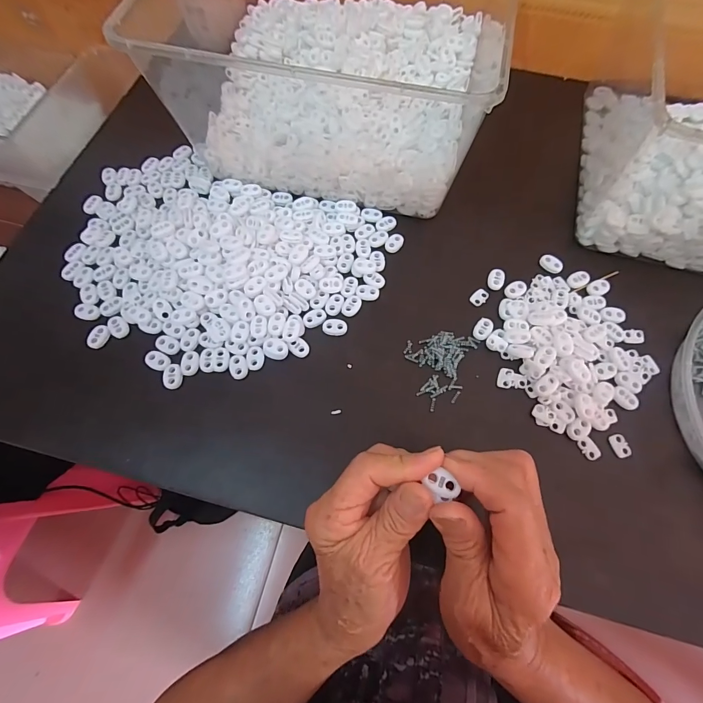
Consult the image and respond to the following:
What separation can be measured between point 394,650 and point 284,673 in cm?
11.3

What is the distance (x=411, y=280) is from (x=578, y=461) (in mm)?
216

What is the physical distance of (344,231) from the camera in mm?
374

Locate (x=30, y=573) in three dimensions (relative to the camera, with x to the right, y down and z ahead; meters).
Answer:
(-0.782, 0.544, 0.919)

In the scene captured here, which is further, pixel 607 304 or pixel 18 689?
pixel 18 689

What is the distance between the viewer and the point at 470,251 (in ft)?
1.210

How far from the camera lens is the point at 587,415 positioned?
29.6cm

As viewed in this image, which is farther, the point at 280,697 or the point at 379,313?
the point at 379,313

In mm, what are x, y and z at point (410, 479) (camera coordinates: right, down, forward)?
(33, 70, 197)

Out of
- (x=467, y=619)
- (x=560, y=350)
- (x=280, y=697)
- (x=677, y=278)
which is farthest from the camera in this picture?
(x=677, y=278)

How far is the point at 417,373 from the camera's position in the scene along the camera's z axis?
323mm

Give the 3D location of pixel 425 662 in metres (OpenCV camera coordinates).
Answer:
(0.060, 0.250, 0.289)

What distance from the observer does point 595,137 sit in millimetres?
413

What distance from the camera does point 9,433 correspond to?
0.343 metres

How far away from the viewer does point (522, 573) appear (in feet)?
0.559

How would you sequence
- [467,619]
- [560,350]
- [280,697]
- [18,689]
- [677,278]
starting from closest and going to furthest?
[467,619], [280,697], [560,350], [677,278], [18,689]

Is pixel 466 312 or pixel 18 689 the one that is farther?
pixel 18 689

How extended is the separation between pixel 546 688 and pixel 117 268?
0.464 meters

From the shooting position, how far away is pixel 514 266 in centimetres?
35.8

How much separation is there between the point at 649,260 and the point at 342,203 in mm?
321

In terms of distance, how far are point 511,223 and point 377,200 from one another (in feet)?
0.476

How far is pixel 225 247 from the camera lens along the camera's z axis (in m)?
0.350

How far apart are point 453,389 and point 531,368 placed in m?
0.070
